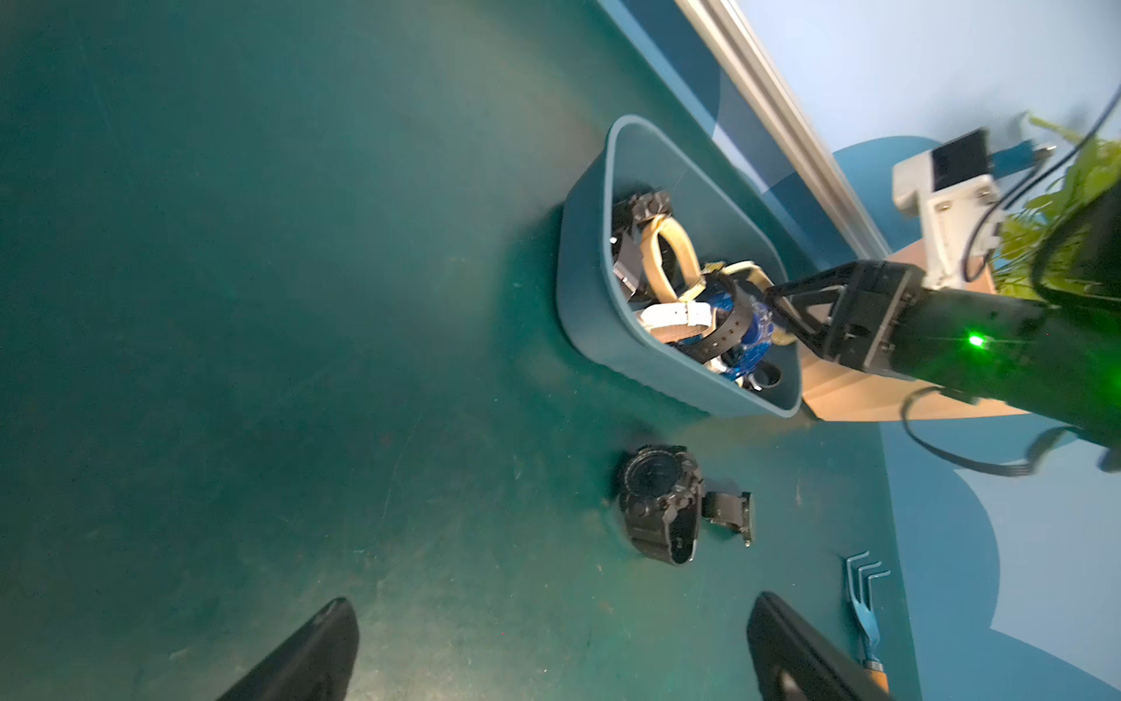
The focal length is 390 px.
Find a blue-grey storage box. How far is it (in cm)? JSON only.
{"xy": [582, 291], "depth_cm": 24.0}
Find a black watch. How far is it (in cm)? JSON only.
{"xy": [657, 510], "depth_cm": 23.7}
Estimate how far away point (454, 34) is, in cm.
26.3
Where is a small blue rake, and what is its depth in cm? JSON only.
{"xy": [864, 594], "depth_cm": 47.6}
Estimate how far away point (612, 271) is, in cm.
21.6
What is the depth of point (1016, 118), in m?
0.426
